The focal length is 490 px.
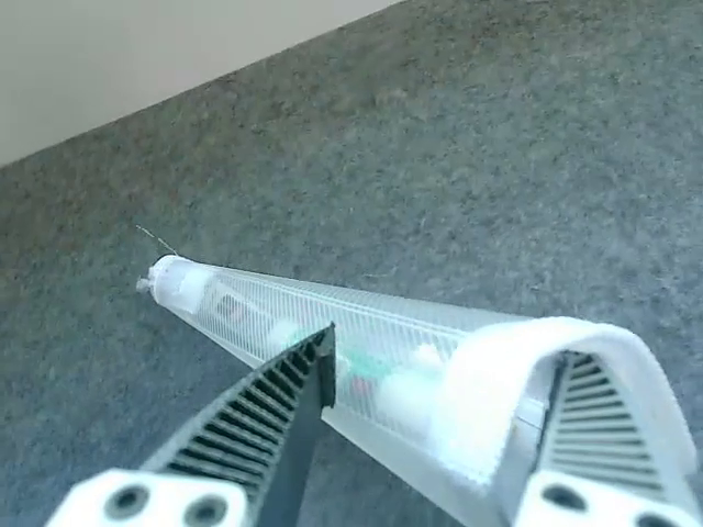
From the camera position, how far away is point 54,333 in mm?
350

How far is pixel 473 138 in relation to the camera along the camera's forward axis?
13.36 inches

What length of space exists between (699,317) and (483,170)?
0.148 m

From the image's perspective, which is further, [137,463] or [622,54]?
[622,54]

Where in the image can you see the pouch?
(276, 314)

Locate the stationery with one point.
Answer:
(363, 372)

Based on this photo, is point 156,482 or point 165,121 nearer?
point 156,482

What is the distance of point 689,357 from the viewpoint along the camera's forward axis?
261 mm

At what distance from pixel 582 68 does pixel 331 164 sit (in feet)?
0.607

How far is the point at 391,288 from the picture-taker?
1.018 feet

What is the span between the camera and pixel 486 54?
14.36 inches

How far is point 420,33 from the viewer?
386mm

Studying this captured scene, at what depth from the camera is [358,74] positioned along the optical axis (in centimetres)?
38.3

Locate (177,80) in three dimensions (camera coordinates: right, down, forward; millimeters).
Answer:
(-149, -157, 430)

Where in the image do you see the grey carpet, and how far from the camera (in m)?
[494, 133], 0.337 m

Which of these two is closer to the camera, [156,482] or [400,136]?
[156,482]

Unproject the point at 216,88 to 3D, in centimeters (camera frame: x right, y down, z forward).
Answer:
(-10.9, -14.3, 40.8)

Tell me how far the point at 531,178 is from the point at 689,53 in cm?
14.1

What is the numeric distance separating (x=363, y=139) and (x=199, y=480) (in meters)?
0.308

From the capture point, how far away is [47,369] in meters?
0.340
